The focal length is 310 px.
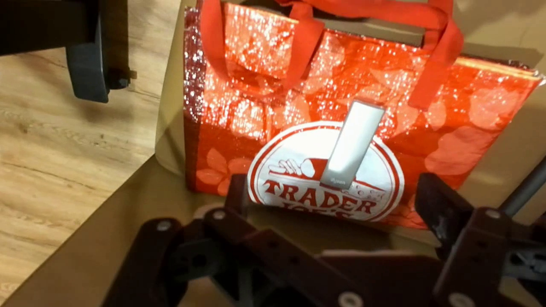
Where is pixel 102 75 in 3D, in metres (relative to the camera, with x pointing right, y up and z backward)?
(-0.389, 0.178, -0.709)

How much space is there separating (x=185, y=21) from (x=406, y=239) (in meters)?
0.35

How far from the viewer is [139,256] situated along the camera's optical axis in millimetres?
92

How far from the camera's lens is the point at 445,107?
0.27 m

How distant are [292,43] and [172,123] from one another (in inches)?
6.72

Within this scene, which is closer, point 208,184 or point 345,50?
point 345,50

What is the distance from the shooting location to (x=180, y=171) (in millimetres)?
364

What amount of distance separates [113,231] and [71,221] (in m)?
0.90

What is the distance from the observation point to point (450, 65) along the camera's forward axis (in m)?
0.26

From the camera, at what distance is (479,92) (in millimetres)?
263

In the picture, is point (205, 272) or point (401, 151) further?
point (401, 151)

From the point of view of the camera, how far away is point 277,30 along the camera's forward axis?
0.26m

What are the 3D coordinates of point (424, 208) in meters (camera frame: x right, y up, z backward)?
(0.073, -0.026, -0.153)

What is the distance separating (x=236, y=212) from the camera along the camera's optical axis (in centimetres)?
12.5

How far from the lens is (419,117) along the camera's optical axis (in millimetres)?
279

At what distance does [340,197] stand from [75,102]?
0.80 m

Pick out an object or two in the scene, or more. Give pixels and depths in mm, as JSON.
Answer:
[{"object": "orange bag", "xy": [375, 76], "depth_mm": 269}, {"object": "black clamp", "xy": [90, 68], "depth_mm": 703}]
